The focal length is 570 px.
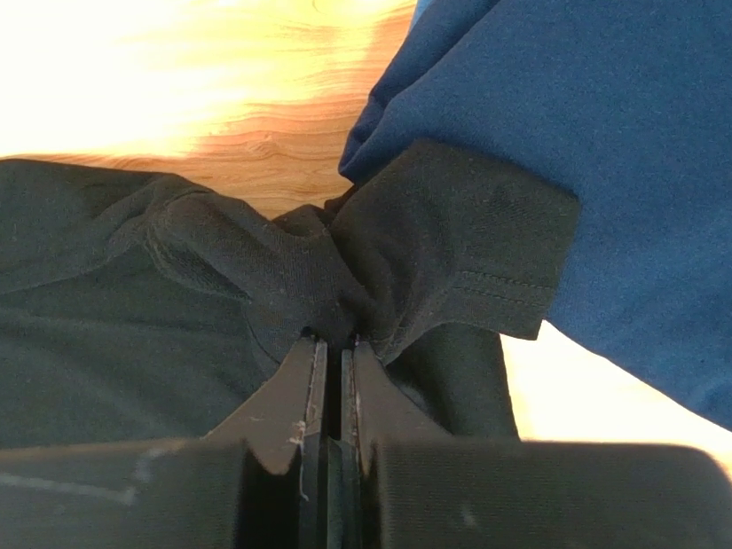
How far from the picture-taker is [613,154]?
181 mm

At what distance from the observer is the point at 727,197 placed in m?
0.184

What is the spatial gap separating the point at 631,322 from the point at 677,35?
9.2 cm

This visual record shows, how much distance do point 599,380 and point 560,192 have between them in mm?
152

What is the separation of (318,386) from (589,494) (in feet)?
0.237

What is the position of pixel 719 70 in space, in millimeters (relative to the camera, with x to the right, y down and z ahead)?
(103, -60, 171)

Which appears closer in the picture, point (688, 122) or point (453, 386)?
point (688, 122)

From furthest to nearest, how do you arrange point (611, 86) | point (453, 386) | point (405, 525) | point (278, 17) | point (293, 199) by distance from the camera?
point (453, 386) → point (293, 199) → point (278, 17) → point (611, 86) → point (405, 525)

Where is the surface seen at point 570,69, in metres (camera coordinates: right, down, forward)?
(0.061, -0.061, 0.173)

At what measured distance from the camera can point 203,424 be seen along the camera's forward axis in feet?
0.969

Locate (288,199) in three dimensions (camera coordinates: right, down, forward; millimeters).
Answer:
(-36, -35, 264)

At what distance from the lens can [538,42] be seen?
0.171 meters

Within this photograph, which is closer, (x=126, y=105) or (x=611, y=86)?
(x=611, y=86)

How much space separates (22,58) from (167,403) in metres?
0.176

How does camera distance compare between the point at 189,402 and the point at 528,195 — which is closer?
the point at 528,195

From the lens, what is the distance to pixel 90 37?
9.42 inches

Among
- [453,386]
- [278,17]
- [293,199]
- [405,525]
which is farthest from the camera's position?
[453,386]

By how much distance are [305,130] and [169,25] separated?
7.2 cm

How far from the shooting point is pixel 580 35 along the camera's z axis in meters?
0.169

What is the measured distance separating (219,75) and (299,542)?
0.228 m

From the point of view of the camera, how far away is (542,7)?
168 millimetres

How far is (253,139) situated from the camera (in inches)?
10.05

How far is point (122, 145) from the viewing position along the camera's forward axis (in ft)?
0.834
